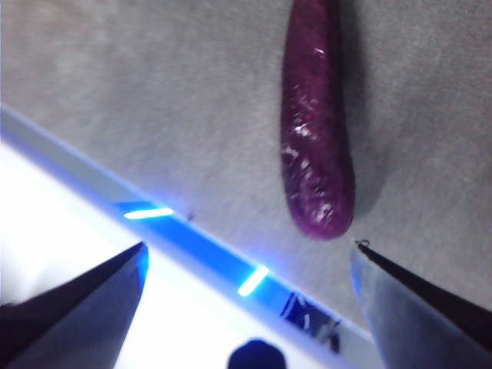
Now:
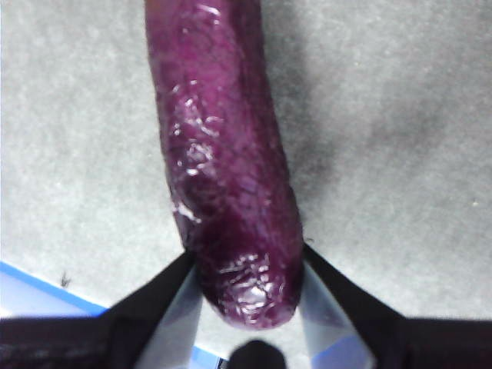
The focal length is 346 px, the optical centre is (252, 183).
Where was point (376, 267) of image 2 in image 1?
[399, 221]
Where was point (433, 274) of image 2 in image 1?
[439, 229]
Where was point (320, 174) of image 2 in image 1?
[366, 155]
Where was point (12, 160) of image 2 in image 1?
[178, 135]
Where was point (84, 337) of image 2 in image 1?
on the gripper
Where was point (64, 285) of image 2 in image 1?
[189, 219]
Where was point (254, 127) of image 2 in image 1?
[329, 109]
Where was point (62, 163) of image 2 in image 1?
[208, 139]
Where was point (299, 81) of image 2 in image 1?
[358, 97]
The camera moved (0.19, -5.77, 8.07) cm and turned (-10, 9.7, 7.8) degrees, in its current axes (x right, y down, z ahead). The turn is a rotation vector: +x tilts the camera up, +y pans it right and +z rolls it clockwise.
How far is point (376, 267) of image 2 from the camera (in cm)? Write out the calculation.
Same point in image 1: (399, 221)
Lens distortion: small
Corrected for the turn = (399, 221) rotated by (10, -9.7, -7.8) degrees = (334, 145)
Disparity in y = 145 - 267 = -122 px
Pixels from centre = 145 - 183 = -38 px
Depth = (focal length * move down - pixels from centre * move ahead) / disparity = (346 * (-5.77) - (-38) * 8.07) / (-122) = (-1996.42 - (-306.66)) / (-122) = -1689.76 / (-122) = 13.9 cm
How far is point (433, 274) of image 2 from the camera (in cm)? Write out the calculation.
Same point in image 1: (439, 229)
Lens distortion: small
Corrected for the turn = (439, 229) rotated by (10, -9.7, -7.8) degrees = (369, 147)
Disparity in y = 147 - 274 = -127 px
Pixels from centre = 147 - 183 = -36 px
Depth = (focal length * move down - pixels from centre * move ahead) / disparity = (346 * (-5.77) - (-36) * 8.07) / (-127) = (-1996.42 - (-290.52)) / (-127) = -1705.9 / (-127) = 13.4 cm
